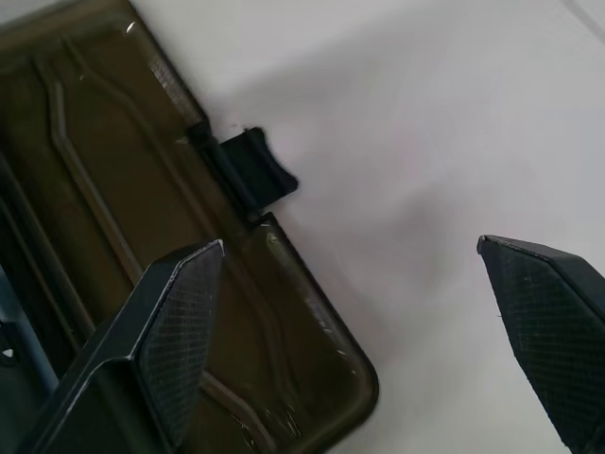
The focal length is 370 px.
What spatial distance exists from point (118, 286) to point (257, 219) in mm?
59

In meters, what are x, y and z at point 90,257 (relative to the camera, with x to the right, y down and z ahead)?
(-0.081, 0.012, 0.144)

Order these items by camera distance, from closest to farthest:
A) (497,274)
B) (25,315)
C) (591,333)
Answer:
(591,333) < (497,274) < (25,315)

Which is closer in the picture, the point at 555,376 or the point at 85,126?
the point at 555,376

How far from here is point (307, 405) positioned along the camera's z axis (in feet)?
0.438

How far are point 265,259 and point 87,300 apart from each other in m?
0.069

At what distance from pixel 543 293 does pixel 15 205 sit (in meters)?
0.179

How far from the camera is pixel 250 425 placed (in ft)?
0.429

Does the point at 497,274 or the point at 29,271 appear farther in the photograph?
the point at 29,271

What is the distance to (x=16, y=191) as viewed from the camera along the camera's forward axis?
14.9cm

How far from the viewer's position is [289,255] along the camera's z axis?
0.493ft

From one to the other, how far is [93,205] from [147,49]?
7.9 centimetres

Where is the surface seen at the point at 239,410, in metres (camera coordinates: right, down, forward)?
(-0.021, 0.065, 0.132)

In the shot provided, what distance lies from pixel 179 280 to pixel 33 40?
16.5 cm

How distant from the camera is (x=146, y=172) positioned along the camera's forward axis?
0.155 m

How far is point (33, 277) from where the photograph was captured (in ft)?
0.460

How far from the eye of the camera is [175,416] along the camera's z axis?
0.067 m

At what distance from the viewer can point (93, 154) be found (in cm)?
15.5

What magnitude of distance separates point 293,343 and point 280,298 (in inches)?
0.69

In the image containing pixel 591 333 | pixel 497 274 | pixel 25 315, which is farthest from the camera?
pixel 25 315

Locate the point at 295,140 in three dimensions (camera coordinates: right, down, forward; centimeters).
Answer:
(-0.1, -3.9, 16.7)

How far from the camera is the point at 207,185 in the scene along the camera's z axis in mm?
157
